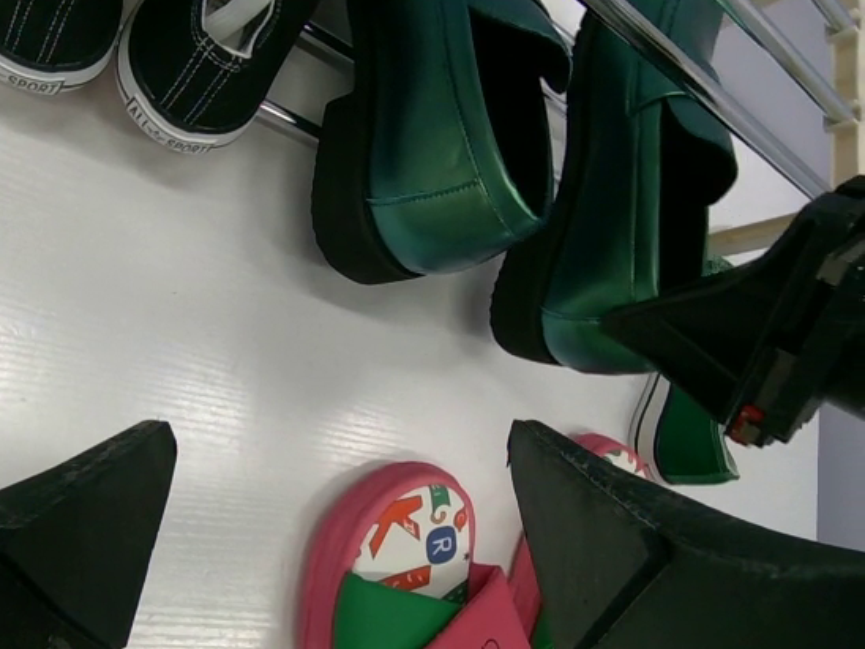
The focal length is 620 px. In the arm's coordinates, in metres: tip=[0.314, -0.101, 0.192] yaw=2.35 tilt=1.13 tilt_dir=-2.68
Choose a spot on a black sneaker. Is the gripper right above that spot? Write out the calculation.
Black sneaker: at (41, 32)
Going straight down, the gripper lands at: (146, 443)
Error right in the picture ≈ -0.065 m
Error up in the picture ≈ 0.144 m
Picture right, in the arm's axes = (cos(yaw), sin(yaw)) = (cos(2.35), sin(2.35)) = (-0.703, 0.711)
Picture up, in the arm's axes = (-sin(yaw), cos(yaw)) = (-0.711, -0.703)
Move = error right · picture right + error up · picture up = -0.065 · (-0.703, 0.711) + 0.144 · (-0.711, -0.703) = (-0.057, -0.147) m
New position = tip + move = (0.314, -0.101) + (-0.057, -0.147) = (0.257, -0.248) m
Distance to move = √((-0.057)² + (-0.147)²) = 0.158 m
Lined up (within 0.02 m)? 0.158 ≥ 0.02, so no
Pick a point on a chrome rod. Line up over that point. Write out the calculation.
Chrome rod: at (673, 56)
Going straight down, the gripper lands at: (146, 443)
Error right in the picture ≈ 0.144 m
Error up in the picture ≈ 0.147 m
Picture right, in the arm's axes = (cos(yaw), sin(yaw)) = (cos(2.35), sin(2.35)) = (-0.703, 0.711)
Picture up, in the arm's axes = (-sin(yaw), cos(yaw)) = (-0.711, -0.703)
Move = error right · picture right + error up · picture up = 0.144 · (-0.703, 0.711) + 0.147 · (-0.711, -0.703) = (-0.206, -0.001) m
New position = tip + move = (0.314, -0.101) + (-0.206, -0.001) = (0.108, -0.102) m
Distance to move = √((-0.206)² + (-0.001)²) = 0.206 m
Lined up to begin with (within 0.02 m)? 0.206 ≥ 0.02, so no
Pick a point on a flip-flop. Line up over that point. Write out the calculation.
Flip-flop: at (400, 608)
Going straight down, the gripper lands at: (146, 443)
Error right in the picture ≈ 0.118 m
Error up in the picture ≈ -0.084 m
Picture right, in the arm's axes = (cos(yaw), sin(yaw)) = (cos(2.35), sin(2.35)) = (-0.703, 0.711)
Picture up, in the arm's axes = (-sin(yaw), cos(yaw)) = (-0.711, -0.703)
Move = error right · picture right + error up · picture up = 0.118 · (-0.703, 0.711) + (-0.084) · (-0.711, -0.703) = (-0.023, 0.143) m
New position = tip + move = (0.314, -0.101) + (-0.023, 0.143) = (0.291, 0.042) m
Distance to move = √((-0.023)² + 0.143²) = 0.145 m
Lined up to begin with (within 0.02 m)? 0.145 ≥ 0.02, so no
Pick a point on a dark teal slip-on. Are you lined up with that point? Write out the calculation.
Dark teal slip-on: at (434, 158)
Going straight down, the gripper lands at: (146, 443)
Error right in the picture ≈ 0.089 m
Error up in the picture ≈ 0.123 m
Picture right, in the arm's axes = (cos(yaw), sin(yaw)) = (cos(2.35), sin(2.35)) = (-0.703, 0.711)
Picture up, in the arm's axes = (-sin(yaw), cos(yaw)) = (-0.711, -0.703)
Move = error right · picture right + error up · picture up = 0.089 · (-0.703, 0.711) + 0.123 · (-0.711, -0.703) = (-0.150, -0.023) m
New position = tip + move = (0.314, -0.101) + (-0.150, -0.023) = (0.164, -0.124) m
Distance to move = √((-0.150)² + (-0.023)²) = 0.152 m
Lined up (within 0.02 m)? 0.152 ≥ 0.02, so no
